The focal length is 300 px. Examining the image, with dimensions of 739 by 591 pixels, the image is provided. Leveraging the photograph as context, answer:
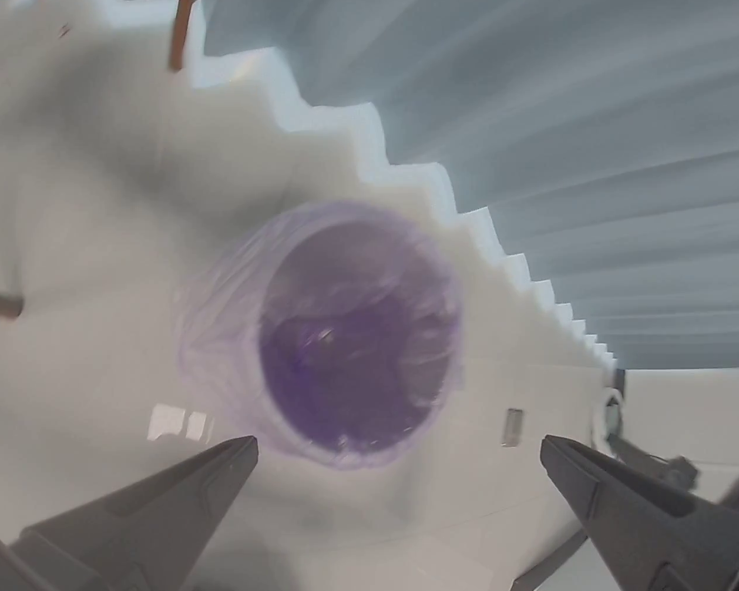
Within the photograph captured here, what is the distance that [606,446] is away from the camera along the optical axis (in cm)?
123.2

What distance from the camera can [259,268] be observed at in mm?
234

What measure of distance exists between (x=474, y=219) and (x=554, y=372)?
2.238 feet

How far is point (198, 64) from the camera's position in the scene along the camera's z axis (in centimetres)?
39.8

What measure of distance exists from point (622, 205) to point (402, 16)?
0.575m

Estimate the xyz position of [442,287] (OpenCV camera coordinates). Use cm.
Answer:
(8.2, -0.9, 33.6)

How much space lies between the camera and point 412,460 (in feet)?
1.973

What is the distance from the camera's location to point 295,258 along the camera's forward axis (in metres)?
0.251

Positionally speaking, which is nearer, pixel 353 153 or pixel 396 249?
pixel 396 249

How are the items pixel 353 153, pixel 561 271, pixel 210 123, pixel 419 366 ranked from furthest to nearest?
pixel 561 271, pixel 353 153, pixel 210 123, pixel 419 366

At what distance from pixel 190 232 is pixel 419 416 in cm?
38.4

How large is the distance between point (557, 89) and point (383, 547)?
0.869 meters

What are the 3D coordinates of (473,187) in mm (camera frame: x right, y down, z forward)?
(238, -252, 656)

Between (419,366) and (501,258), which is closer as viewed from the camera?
(419,366)

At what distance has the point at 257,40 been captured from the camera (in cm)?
40.5

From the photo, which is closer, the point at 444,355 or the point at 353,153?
the point at 444,355

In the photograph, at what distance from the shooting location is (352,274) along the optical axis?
0.975 feet

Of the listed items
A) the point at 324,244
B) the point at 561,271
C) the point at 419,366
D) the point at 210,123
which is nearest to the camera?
the point at 324,244

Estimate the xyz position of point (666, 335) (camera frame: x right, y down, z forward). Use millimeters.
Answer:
(1304, 180, 975)

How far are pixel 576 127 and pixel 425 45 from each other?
1.006ft

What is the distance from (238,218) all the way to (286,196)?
105mm

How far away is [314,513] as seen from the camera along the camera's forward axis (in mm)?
464

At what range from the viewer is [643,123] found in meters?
0.339
